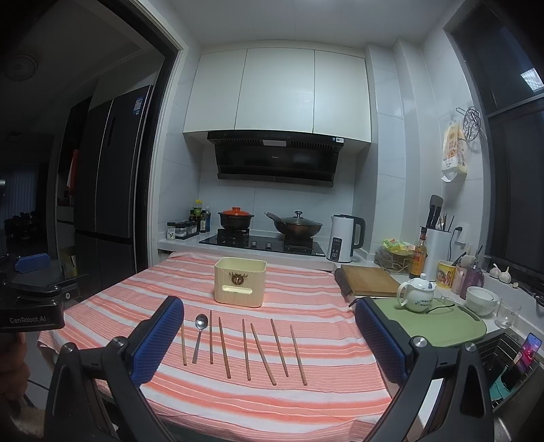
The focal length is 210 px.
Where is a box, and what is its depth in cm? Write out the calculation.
Position in the image: (240, 278)
Endpoints: (214, 279), (264, 284)
Span in pixels = sqrt((264 - 214)^2 + (284 - 279)^2) = 50 px
Real span ≈ 16.1 cm
Depth = focal length * real span / span in pixels = 210 * 16.1 / 50 = 67.6 cm
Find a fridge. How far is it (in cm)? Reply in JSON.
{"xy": [108, 154], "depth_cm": 110.0}
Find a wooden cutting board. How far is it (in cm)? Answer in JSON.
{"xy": [367, 281], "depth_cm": 72.6}
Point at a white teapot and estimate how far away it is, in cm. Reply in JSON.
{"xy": [418, 296], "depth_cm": 46.1}
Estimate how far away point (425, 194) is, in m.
0.873
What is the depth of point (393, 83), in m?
0.903
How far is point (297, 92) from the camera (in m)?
1.120
